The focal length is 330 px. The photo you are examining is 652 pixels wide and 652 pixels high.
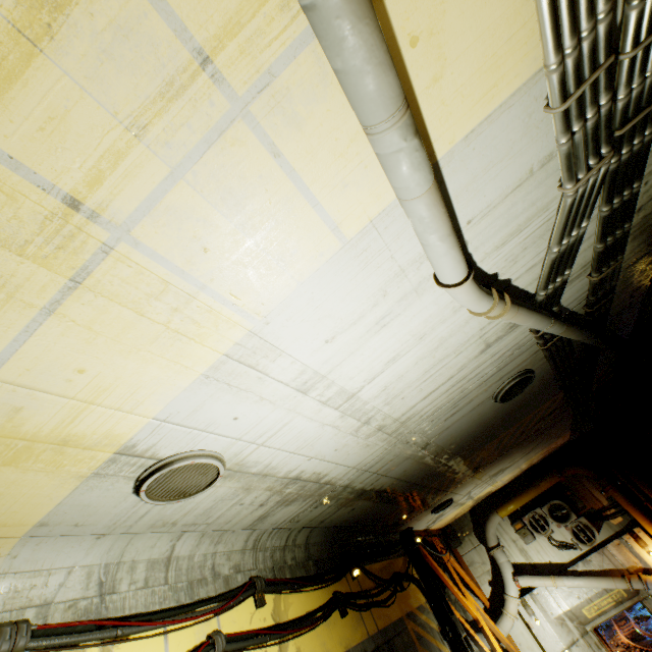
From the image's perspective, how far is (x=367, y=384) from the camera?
12.2ft

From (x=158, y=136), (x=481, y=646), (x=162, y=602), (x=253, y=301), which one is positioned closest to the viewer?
(x=158, y=136)

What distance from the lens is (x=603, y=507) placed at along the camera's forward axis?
1215 cm

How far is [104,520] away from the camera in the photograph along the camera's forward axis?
3.26 meters

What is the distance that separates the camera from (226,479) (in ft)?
12.3

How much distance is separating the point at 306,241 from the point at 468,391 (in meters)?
4.13

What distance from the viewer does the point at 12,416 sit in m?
2.10

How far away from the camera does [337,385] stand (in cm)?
346

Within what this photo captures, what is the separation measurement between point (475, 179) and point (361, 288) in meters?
1.17

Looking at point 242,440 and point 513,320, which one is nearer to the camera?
point 242,440

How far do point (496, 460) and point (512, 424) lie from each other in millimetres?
2761

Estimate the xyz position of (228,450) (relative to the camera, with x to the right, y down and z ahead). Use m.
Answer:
(-1.01, 1.30, 3.39)

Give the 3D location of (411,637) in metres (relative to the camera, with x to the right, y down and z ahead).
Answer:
(1.86, 6.79, 7.11)

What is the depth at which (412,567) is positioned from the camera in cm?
930

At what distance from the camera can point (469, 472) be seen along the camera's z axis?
360 inches

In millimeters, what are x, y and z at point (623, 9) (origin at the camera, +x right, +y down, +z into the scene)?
(1833, -1946, 2006)

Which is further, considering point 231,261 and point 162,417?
point 162,417

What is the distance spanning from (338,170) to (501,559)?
627 inches

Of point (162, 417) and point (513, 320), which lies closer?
point (162, 417)

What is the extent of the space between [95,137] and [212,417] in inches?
88.2

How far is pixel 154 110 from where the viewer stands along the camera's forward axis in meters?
1.43

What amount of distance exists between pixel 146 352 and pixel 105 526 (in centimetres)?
242

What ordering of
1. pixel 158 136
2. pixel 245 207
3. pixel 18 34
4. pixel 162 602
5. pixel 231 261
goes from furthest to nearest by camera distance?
pixel 162 602
pixel 231 261
pixel 245 207
pixel 158 136
pixel 18 34
